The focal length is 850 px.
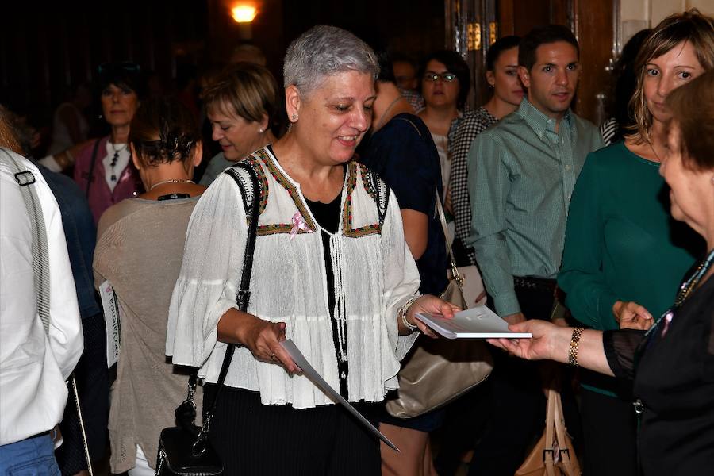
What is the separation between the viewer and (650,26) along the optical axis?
5398mm

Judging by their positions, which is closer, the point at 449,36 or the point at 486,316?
the point at 486,316

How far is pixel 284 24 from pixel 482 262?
919cm

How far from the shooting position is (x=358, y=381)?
2551 millimetres

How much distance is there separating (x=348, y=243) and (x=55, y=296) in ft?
2.74

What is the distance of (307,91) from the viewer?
2.52 meters

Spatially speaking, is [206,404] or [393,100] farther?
[393,100]

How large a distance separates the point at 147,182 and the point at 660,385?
2209mm

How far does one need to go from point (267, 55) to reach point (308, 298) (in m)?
9.62

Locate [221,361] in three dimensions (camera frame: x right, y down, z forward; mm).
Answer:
(-398, 363, 2508)

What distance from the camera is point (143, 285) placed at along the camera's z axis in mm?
3143

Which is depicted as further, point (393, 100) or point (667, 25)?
point (393, 100)

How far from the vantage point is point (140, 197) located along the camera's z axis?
3.30 meters

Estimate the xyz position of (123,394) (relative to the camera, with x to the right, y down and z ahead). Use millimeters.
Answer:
(-877, 588, 3199)

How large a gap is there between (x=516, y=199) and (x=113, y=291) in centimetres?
191

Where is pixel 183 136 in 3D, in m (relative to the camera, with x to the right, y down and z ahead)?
(-0.69, -0.40, 3.40)

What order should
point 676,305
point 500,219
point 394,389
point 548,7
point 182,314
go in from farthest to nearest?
point 548,7 > point 500,219 > point 394,389 > point 182,314 > point 676,305

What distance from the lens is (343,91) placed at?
2.48 meters

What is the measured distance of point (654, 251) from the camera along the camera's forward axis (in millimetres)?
2670

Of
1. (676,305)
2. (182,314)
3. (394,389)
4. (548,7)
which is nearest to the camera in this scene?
(676,305)

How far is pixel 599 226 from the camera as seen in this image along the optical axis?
2.84m

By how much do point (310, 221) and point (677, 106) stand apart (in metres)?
1.06

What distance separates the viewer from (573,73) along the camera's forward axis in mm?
4246
